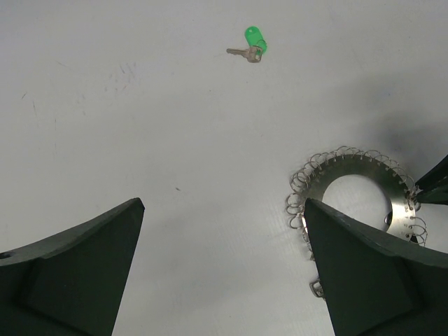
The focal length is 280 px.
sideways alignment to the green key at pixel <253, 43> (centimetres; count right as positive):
+4.3
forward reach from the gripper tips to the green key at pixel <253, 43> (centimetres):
32.1
